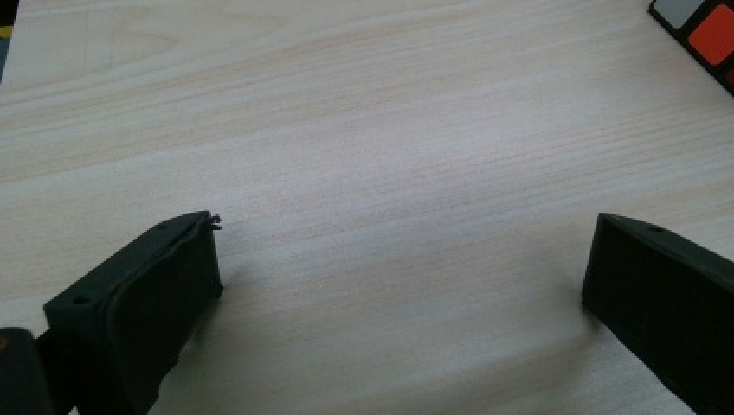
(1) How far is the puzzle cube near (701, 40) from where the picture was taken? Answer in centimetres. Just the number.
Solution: 12.9
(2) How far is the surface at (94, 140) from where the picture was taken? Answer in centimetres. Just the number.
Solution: 11.8
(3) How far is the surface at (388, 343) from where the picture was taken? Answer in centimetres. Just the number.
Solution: 9.1
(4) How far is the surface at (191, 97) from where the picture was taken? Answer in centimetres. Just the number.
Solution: 12.6
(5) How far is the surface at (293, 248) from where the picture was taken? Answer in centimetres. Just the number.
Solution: 10.2
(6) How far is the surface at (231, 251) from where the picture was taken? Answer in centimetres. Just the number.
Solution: 10.1
